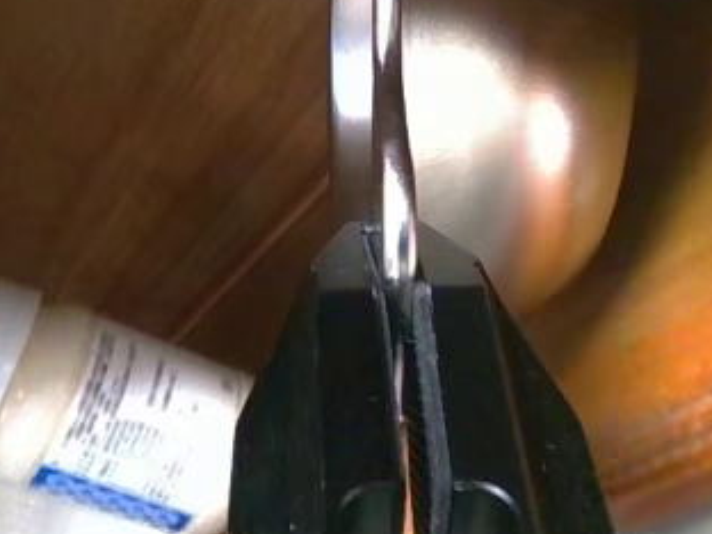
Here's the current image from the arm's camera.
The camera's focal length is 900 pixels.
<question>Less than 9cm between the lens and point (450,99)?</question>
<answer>no</answer>
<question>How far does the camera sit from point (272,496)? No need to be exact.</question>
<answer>7cm</answer>
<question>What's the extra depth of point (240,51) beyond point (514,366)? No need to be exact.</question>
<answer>18cm</answer>
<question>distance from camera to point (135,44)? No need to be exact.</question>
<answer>26cm</answer>
